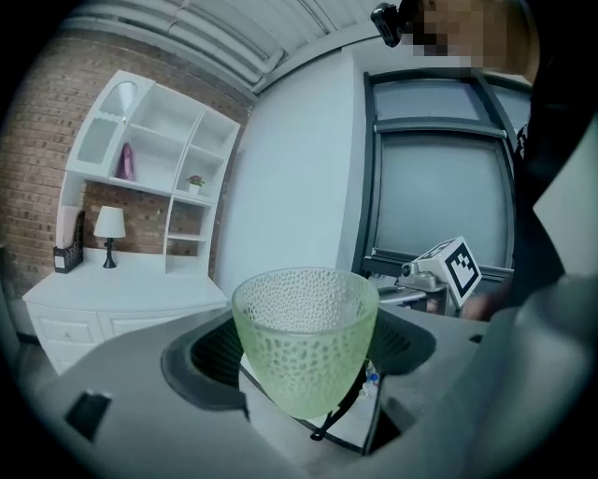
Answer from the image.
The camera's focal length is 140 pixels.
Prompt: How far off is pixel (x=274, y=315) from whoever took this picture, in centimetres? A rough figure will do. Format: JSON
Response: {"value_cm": 9}

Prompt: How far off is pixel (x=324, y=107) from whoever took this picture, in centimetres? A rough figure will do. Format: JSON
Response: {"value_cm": 62}

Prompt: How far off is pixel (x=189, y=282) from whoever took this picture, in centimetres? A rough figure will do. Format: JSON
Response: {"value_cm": 68}

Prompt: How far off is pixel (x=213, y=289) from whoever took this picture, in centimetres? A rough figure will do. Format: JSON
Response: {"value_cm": 70}

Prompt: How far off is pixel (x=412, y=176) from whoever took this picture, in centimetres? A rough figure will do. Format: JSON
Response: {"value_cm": 63}

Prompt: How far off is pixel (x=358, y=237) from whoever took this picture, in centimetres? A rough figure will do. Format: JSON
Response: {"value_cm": 68}

